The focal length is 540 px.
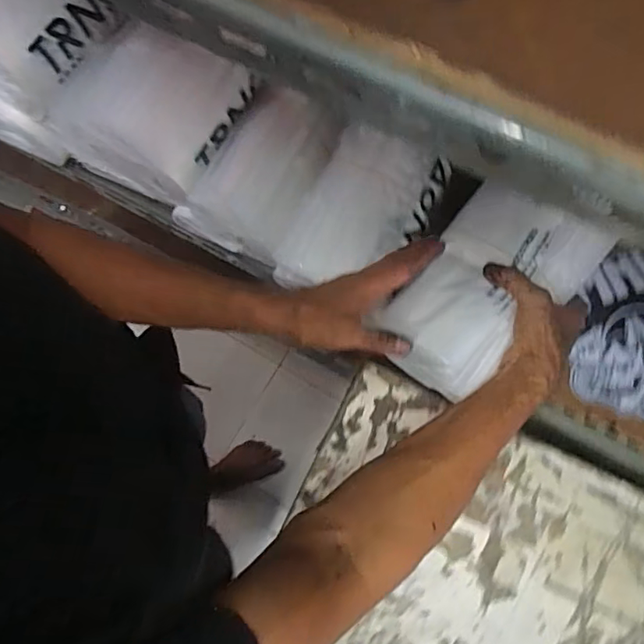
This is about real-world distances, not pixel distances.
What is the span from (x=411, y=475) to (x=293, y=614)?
14.0cm

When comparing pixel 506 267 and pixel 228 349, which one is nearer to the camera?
pixel 506 267

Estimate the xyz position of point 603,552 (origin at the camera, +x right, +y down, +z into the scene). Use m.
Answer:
(0.308, 0.252, 0.585)

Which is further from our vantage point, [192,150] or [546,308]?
[192,150]

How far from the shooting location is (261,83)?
0.56 metres

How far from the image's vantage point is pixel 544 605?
578 millimetres

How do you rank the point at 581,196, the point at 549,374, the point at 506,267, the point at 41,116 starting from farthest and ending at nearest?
the point at 41,116
the point at 506,267
the point at 549,374
the point at 581,196

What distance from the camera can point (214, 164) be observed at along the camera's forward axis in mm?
550

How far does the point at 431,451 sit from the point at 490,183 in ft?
1.01

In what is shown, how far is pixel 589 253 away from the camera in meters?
0.54

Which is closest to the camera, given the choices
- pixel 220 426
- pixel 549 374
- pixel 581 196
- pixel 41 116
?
pixel 581 196

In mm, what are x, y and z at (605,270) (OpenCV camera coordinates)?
(329, -60, 618)

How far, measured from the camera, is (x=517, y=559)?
23.24 inches

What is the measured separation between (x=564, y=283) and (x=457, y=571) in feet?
1.08

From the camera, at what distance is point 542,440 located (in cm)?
61.4

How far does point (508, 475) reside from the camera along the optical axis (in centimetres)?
60.9

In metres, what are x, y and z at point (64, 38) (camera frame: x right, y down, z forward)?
(-0.259, -0.285, 0.544)

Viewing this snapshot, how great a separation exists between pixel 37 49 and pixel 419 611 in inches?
27.33

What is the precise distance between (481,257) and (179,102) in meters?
0.33

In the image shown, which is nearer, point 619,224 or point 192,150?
point 619,224

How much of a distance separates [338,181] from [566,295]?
0.26 m

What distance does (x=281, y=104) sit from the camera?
1.885 feet

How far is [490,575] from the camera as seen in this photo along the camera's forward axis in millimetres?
590
